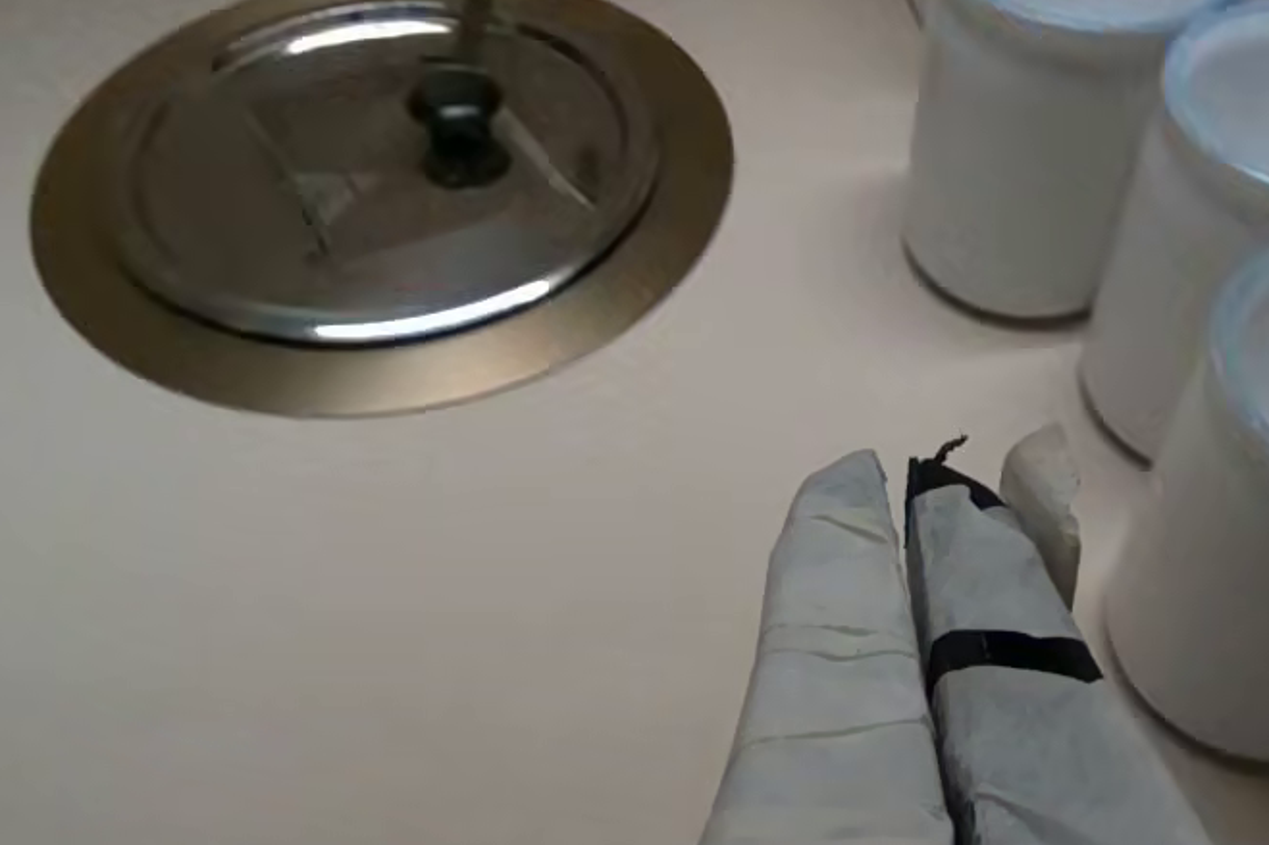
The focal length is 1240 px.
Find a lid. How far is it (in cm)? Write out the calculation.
Position in the image: (303, 233)
Opposite edges: (118, 171), (655, 171)
Size in pixels = 655 - 118 = 537 px
Real size ≈ 22.3 cm
Distance from the camera = focal length · real size / size in pixels = 1240 · 22.3 / 537 = 51.5 cm
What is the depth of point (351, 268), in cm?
48.6
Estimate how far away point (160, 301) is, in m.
0.479
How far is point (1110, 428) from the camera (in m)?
0.458
